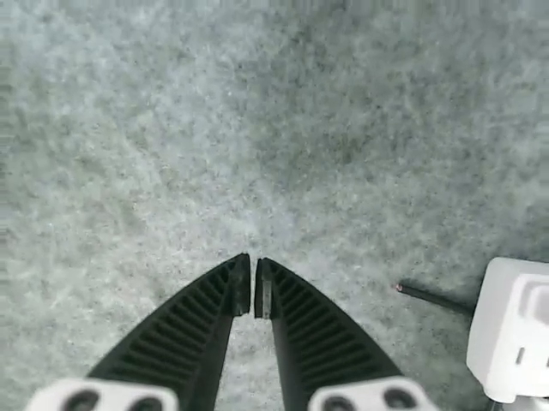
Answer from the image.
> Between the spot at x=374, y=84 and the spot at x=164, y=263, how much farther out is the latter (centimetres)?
Approximately 3 cm.
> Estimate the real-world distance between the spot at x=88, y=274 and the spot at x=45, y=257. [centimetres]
Approximately 2 cm.
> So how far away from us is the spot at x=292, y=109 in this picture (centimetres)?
Approximately 13 cm.
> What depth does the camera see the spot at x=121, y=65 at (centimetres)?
Approximately 13 cm.
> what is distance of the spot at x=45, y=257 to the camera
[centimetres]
Approximately 16 cm.
